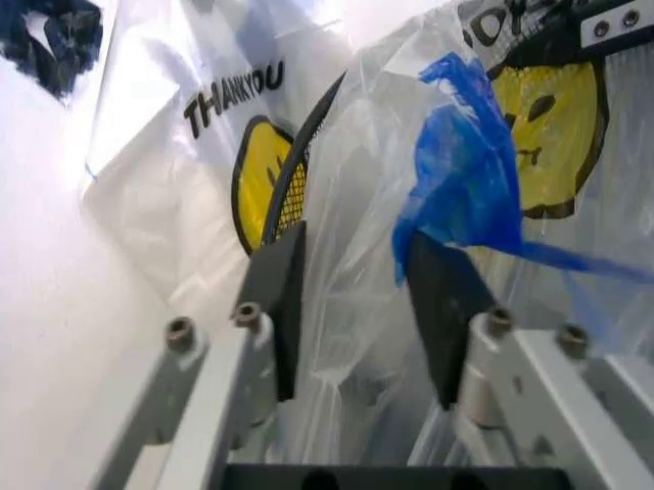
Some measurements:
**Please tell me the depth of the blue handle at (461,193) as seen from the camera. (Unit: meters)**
0.130 meters.

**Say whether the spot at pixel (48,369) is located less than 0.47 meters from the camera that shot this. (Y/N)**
Y.

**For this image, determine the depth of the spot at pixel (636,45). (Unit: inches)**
6.3 inches.

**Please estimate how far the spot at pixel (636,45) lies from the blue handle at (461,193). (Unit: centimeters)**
11.8 centimeters.

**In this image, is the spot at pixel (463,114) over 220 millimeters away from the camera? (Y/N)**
N.

